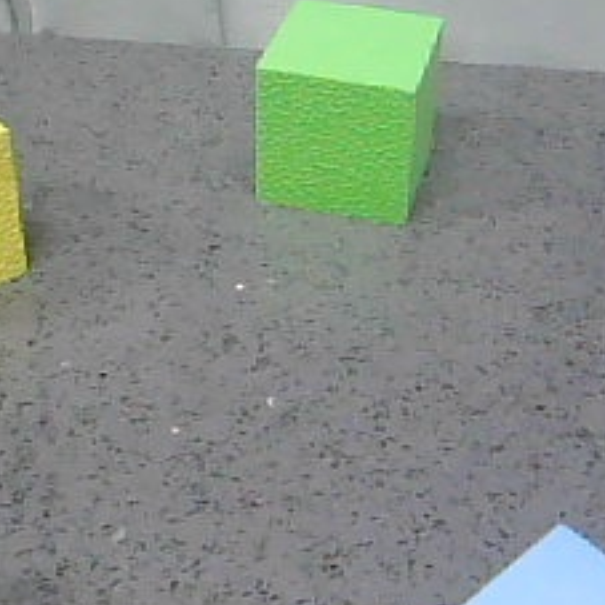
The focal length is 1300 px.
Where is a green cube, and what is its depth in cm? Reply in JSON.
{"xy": [347, 78], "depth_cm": 47.4}
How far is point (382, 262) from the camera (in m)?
0.486
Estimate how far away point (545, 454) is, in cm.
40.8
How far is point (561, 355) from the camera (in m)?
0.448
